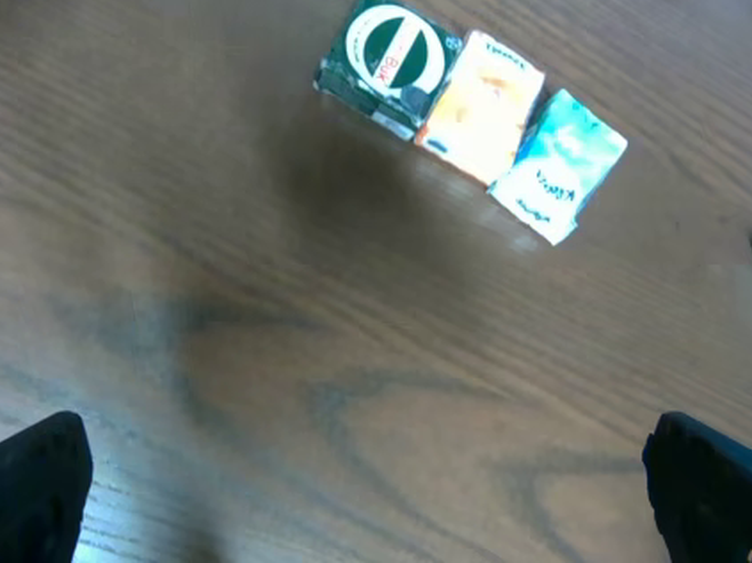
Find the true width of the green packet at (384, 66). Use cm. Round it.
Maybe 6 centimetres.
